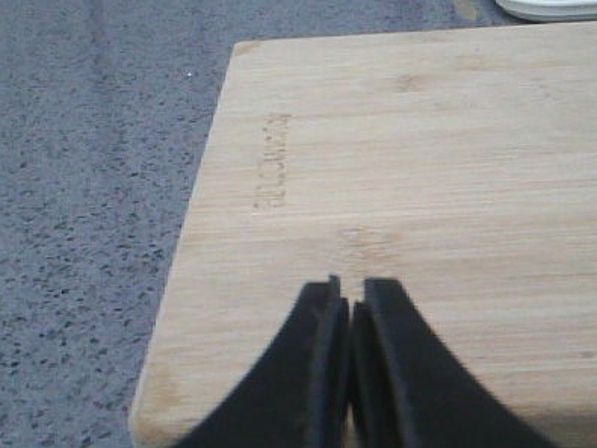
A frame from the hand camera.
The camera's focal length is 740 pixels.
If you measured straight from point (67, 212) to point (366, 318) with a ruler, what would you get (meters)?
~0.185 metres

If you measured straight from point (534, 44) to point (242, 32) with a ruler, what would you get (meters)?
~0.165 metres

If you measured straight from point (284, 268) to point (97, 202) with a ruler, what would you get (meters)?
~0.099 metres

